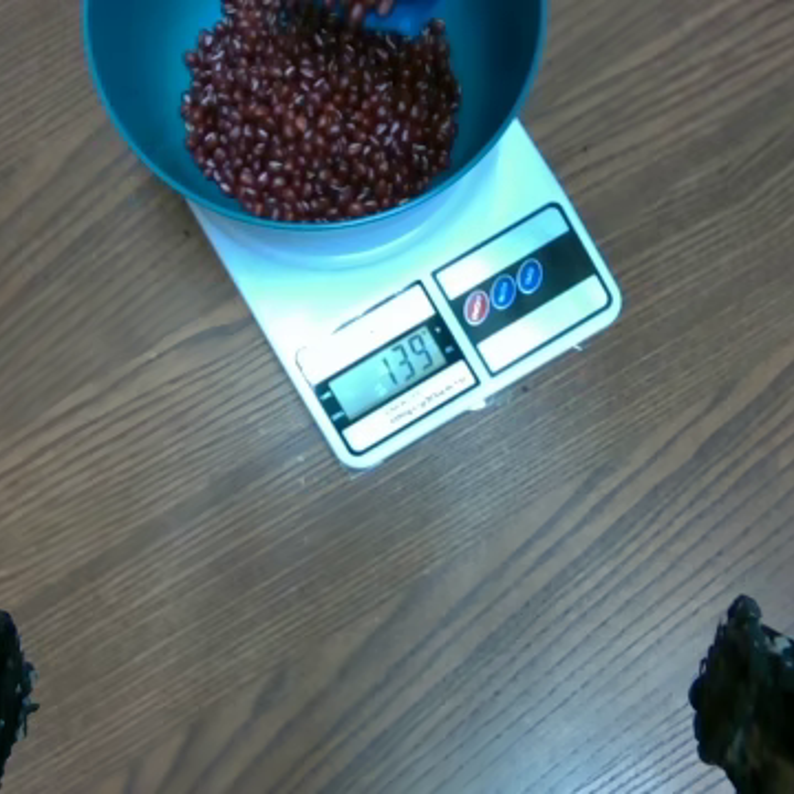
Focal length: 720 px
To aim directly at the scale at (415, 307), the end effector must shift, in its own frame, down.
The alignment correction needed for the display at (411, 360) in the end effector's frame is 0.02 m to the right and 0.06 m down.
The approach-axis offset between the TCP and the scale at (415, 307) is 0.25 m.
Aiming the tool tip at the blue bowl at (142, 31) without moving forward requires 0.10 m to the left and 0.08 m up.
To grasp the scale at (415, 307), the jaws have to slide right.
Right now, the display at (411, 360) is 0.24 m from the gripper tips.
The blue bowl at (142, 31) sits 0.29 m from the camera.
